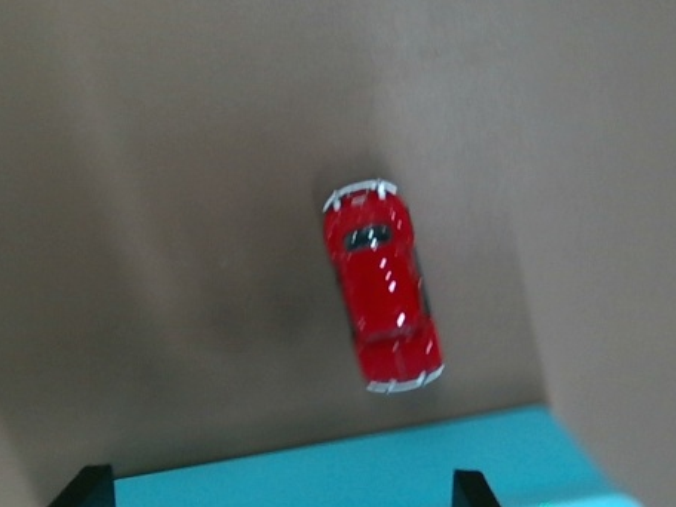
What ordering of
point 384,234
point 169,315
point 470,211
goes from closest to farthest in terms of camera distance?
1. point 384,234
2. point 470,211
3. point 169,315

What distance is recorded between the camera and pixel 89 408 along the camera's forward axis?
0.35 m

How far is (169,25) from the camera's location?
294mm

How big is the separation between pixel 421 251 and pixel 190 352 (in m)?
0.15

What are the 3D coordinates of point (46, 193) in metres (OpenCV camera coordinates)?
(-0.163, -0.033, 0.318)

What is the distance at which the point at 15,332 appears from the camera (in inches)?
13.30

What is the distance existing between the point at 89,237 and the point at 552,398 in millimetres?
280

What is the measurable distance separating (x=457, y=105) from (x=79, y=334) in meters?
0.25

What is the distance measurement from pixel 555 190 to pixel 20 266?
302 millimetres

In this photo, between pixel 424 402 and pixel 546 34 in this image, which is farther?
pixel 424 402

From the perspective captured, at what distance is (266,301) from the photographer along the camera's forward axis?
32.6 centimetres

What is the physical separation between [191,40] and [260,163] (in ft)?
0.23

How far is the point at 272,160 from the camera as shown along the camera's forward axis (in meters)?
0.31

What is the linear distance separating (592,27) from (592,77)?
2.4 centimetres

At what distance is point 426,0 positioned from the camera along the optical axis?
28.5 centimetres

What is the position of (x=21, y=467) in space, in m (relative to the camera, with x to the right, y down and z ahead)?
(-0.205, 0.139, 0.359)

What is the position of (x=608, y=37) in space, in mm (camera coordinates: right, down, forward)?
(132, -105, 285)

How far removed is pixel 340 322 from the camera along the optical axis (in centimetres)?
32.7

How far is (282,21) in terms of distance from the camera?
0.956 ft

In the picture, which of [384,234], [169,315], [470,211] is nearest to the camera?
[384,234]

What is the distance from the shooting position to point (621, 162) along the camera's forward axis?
29.7 centimetres

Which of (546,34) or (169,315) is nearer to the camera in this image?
(546,34)
